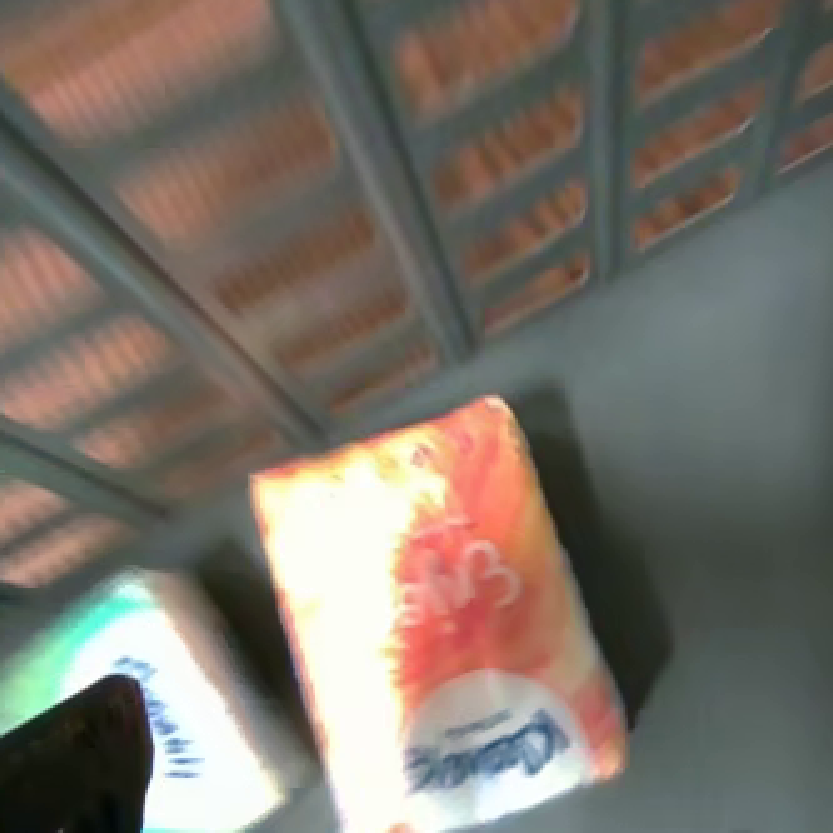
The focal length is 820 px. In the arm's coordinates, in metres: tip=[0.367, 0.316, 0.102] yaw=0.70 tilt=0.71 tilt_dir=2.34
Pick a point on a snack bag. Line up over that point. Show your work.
Snack bag: pixel (454, 676)
Where the gripper would land: (500, 701)
Error right in the image ≈ -0.009 m
Error up in the image ≈ 0.004 m
Image right, in the arm's axes = (cos(yaw), sin(yaw)) = (cos(0.70), sin(0.70)) = (0.765, 0.644)
Image up, in the arm's axes = (-sin(yaw), cos(yaw)) = (-0.644, 0.765)
Move = error right × image right + error up × image up = -0.009 × (0.765, 0.644) + 0.004 × (-0.644, 0.765) = (-0.009, -0.003) m
Goal = tip + move = (0.367, 0.316) + (-0.009, -0.003) = (0.358, 0.313) m
Distance to move = √((-0.009)² + (-0.003)²) = 0.009 m
Lined up to begin with (within 0.02 m)? 0.009 < 0.02, so yes
